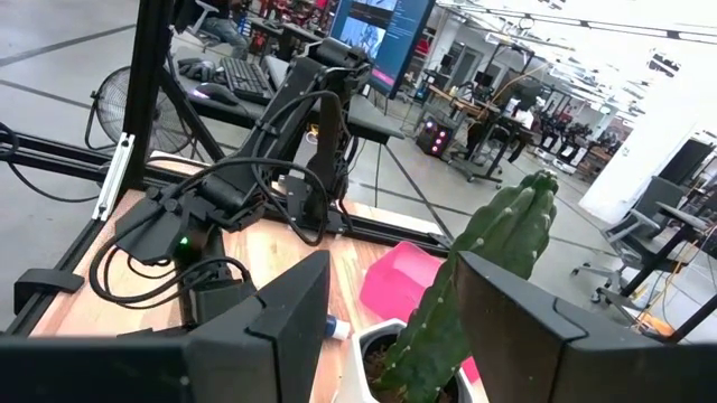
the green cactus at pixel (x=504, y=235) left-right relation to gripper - right
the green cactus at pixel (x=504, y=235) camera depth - 29.2 cm
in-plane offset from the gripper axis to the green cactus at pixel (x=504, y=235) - 10.7 cm to the right / 7.2 cm down
